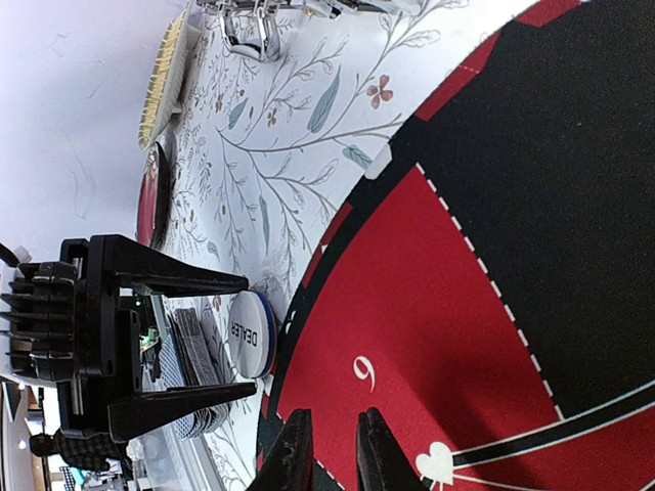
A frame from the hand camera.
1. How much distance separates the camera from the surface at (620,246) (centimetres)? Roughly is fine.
approx. 6 centimeters
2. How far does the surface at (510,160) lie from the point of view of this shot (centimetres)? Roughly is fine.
approx. 8 centimeters
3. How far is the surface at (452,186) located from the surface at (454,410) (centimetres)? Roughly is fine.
approx. 7 centimeters
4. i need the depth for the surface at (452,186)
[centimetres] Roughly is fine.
approx. 10 centimeters
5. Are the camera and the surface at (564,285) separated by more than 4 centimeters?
yep
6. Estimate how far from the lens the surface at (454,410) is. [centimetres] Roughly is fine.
approx. 9 centimeters
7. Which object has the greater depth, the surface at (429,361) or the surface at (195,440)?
the surface at (195,440)
